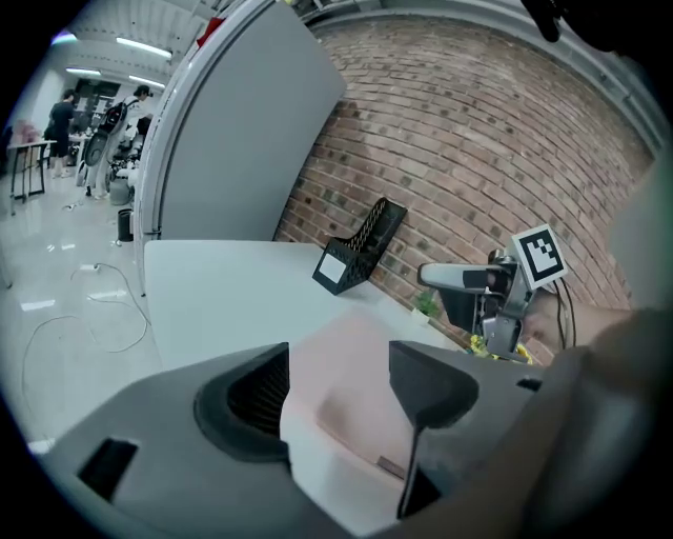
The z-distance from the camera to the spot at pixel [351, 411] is 6.5in.
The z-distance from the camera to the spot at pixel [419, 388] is 2.3in.
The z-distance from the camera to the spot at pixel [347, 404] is 6.8in.
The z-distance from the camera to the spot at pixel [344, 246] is 14.7in.
